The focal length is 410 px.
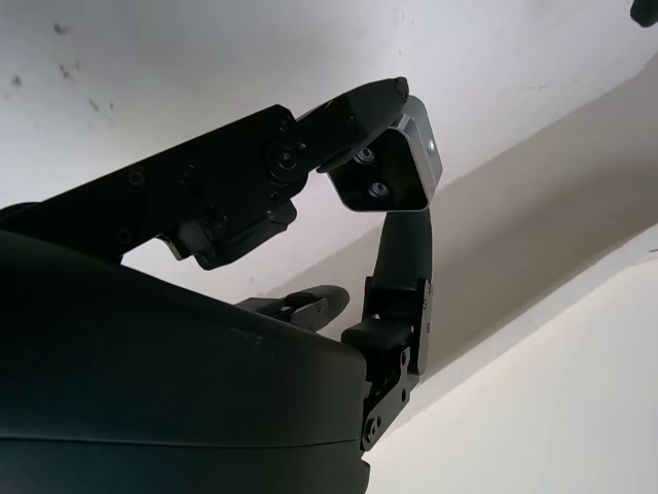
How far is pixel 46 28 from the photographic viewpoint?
0.16 m

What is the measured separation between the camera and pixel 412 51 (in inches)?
12.11

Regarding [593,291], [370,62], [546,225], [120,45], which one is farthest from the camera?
[546,225]

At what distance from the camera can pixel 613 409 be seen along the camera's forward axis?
0.66 metres

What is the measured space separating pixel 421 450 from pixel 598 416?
300 millimetres

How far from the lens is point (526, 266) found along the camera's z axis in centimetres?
71.8

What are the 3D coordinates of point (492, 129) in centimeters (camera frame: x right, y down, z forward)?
(22.1, -16.9, 57.4)

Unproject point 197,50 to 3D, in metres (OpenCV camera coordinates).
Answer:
(-0.072, -0.101, 0.206)

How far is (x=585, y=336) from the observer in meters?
0.69

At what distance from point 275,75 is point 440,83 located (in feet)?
0.62

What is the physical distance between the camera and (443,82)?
0.38m

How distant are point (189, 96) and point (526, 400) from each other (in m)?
0.69

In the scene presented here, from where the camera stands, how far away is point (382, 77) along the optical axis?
0.32 metres

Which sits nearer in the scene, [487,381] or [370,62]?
[370,62]

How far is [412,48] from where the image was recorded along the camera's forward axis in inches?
11.96

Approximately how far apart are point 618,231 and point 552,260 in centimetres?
13.2

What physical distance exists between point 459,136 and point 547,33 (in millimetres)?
148

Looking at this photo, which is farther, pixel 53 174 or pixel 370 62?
pixel 370 62

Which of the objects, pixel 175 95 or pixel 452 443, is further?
pixel 452 443

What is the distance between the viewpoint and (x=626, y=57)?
0.62m

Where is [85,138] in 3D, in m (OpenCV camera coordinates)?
(-0.135, -0.058, 0.214)

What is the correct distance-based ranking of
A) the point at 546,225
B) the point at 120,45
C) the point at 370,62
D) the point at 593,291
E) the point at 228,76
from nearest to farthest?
1. the point at 120,45
2. the point at 228,76
3. the point at 370,62
4. the point at 593,291
5. the point at 546,225

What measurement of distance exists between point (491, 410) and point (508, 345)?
0.518 feet
